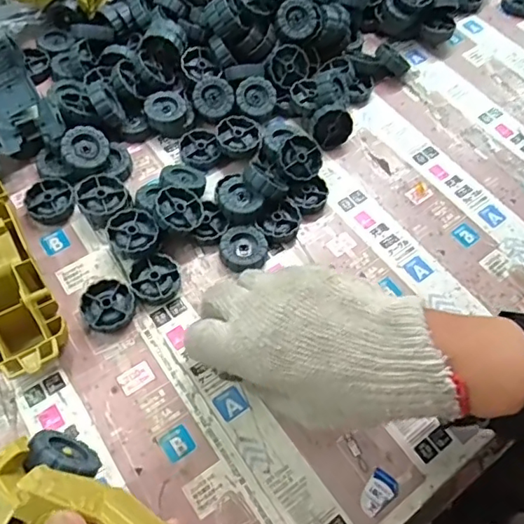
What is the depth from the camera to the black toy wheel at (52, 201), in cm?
43.6
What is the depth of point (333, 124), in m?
0.478
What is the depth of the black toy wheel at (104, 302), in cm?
39.4
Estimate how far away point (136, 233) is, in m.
0.409
